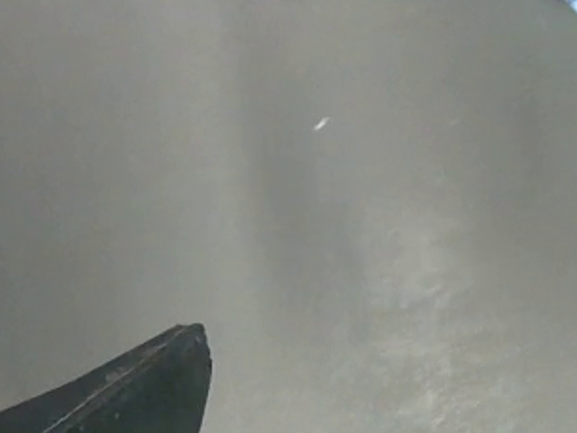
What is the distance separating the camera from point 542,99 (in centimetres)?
35.1

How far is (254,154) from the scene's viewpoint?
1.053ft

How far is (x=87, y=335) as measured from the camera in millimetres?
303

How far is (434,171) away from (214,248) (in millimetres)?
105

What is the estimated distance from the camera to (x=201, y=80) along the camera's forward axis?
0.32m

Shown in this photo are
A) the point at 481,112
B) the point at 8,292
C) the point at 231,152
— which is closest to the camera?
the point at 8,292

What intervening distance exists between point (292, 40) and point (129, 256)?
0.375 ft

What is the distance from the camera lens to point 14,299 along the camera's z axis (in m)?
0.30

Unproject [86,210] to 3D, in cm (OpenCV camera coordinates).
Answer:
(-7.8, -0.2, 30.6)

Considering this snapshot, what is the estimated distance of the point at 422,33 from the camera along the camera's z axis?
1.116 feet

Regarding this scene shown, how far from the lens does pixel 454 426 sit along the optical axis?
1.084 feet

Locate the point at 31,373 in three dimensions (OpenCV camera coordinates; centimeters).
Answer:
(-9.7, 6.0, 29.8)

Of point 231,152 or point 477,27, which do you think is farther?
point 477,27

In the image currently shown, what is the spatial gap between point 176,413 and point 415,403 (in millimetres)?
213

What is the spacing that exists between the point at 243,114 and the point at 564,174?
0.520 feet

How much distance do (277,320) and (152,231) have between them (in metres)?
0.06

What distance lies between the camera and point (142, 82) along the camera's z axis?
314 mm

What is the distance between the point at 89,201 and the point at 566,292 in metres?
0.22

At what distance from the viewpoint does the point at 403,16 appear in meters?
0.34

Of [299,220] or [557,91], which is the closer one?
[299,220]

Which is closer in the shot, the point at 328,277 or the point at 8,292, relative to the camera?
the point at 8,292

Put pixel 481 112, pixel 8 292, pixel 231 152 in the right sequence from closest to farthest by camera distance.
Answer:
pixel 8 292
pixel 231 152
pixel 481 112

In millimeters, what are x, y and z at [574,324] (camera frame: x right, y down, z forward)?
(140, 53, 346)
